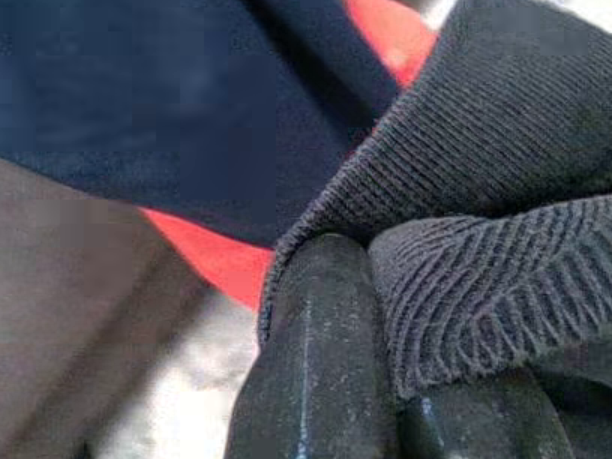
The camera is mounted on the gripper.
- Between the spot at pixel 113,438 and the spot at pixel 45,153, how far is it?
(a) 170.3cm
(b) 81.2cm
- b
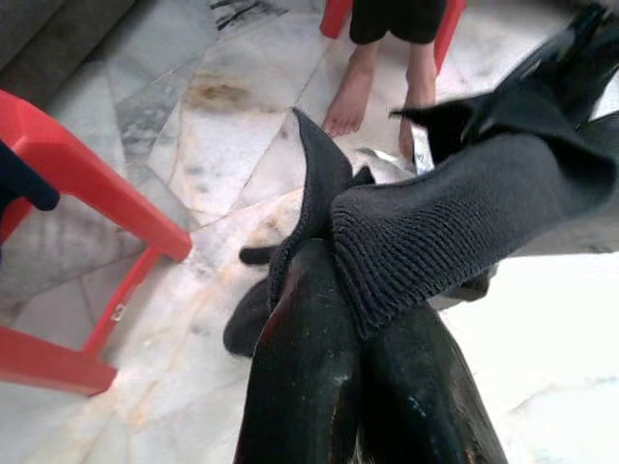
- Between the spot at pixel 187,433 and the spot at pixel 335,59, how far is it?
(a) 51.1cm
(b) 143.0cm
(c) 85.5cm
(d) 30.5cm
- c
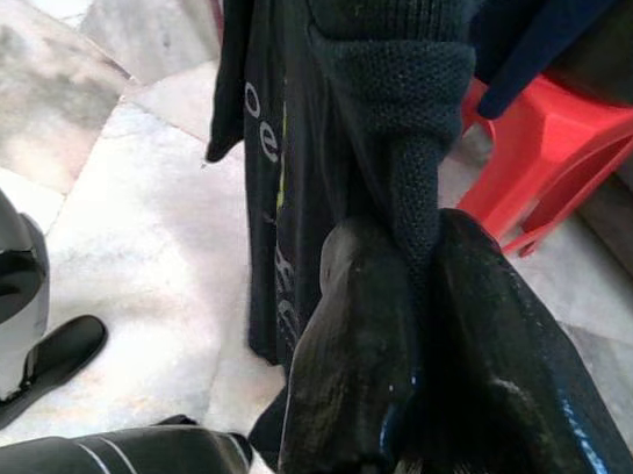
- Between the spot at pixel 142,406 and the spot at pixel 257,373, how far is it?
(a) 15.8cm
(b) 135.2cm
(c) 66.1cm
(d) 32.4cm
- a
